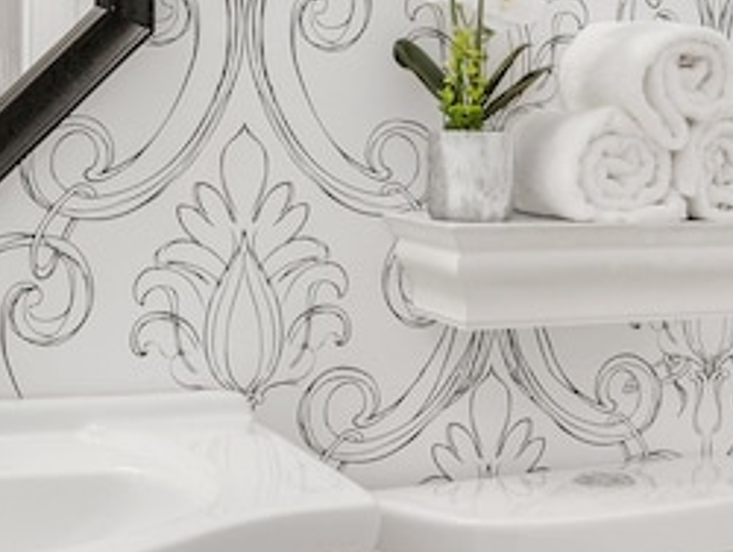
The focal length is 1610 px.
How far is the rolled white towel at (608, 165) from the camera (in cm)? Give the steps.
Endpoints: (513, 165), (672, 165)
Physical size ≈ 15.0 cm
Size in pixels = 672 - 513 = 159 px
Depth = focal length * physical size / size in pixels = 1610 * 15.0 / 159 = 151.9 cm
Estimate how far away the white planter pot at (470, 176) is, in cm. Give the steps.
Endpoints: (471, 130), (471, 224)
Physical size ≈ 9.0 cm
Size in pixels = 224 - 130 = 94 px
Depth = focal length * physical size / size in pixels = 1610 * 9.0 / 94 = 154.1 cm
